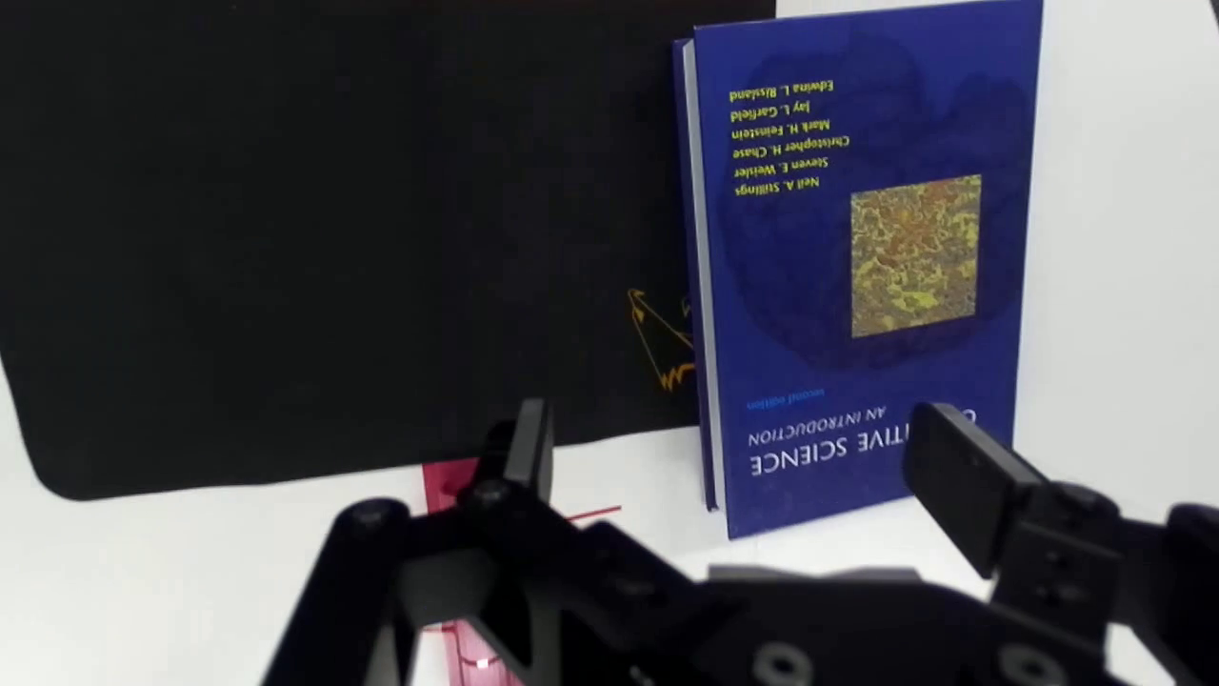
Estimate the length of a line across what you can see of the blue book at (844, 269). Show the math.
Real size ≈ 18.3 cm
Endpoints: (691, 281), (1024, 256)
Size in the image = √((1024 − 691)² + (281 − 256)²) = 334 px
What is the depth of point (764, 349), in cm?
33.0
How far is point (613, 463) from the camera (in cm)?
37.5
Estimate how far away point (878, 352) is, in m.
0.344
